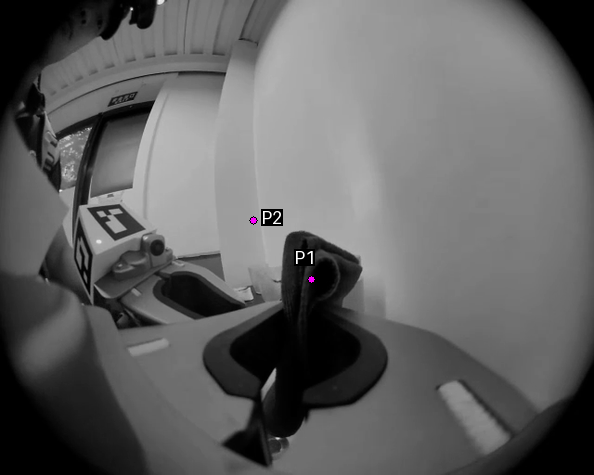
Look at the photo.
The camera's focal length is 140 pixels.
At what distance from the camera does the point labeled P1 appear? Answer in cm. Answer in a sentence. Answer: Relative to the camera, the point labeled P1 sits at a depth of 8.5 cm.
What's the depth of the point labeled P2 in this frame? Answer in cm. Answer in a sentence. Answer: Relative to the camera, the point labeled P2 sits at a depth of 61.6 cm.
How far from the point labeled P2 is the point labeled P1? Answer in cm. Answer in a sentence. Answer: The point labeled P2 lies at a distance from the point labeled P1 of about 58.0 cm.
